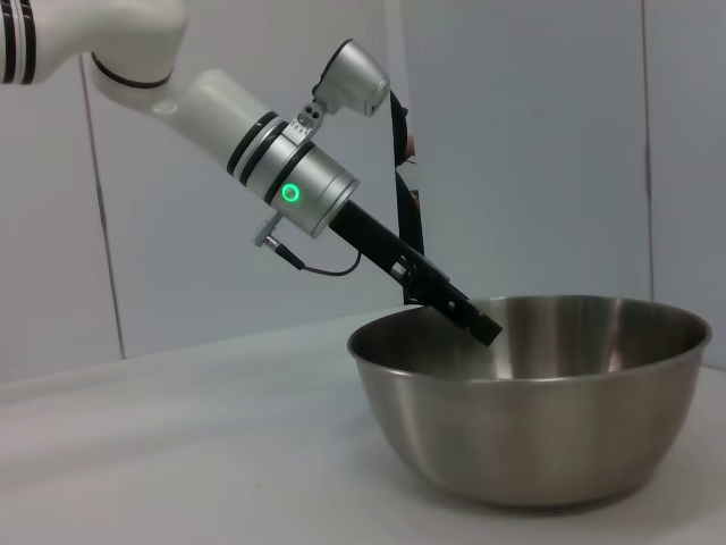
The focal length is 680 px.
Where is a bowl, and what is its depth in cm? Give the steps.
Location: (546, 433)
Edges: (369, 401), (691, 401)
Span in pixels = 691 - 369 = 322 px
Real span ≈ 17.9 cm
Depth = focal length · real span / span in pixels = 680 · 17.9 / 322 = 37.8 cm
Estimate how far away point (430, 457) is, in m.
0.387
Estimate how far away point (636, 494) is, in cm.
40.1
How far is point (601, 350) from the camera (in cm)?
48.6
